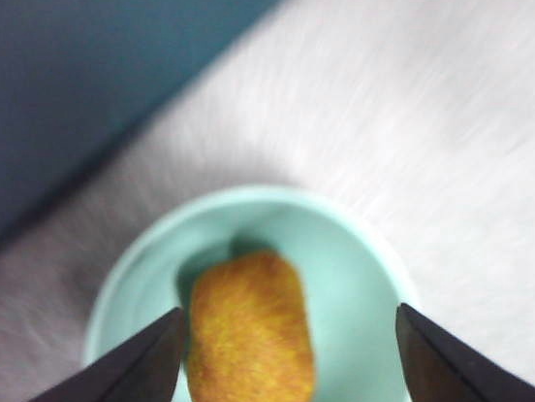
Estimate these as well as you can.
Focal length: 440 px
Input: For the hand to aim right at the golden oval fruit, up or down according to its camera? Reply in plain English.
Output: Shift down.
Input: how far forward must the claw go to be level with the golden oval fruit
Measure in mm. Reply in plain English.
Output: About 31 mm.
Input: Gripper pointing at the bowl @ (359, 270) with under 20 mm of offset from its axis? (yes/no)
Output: no
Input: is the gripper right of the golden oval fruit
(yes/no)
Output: yes
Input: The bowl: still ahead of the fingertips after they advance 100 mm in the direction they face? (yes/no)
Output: no
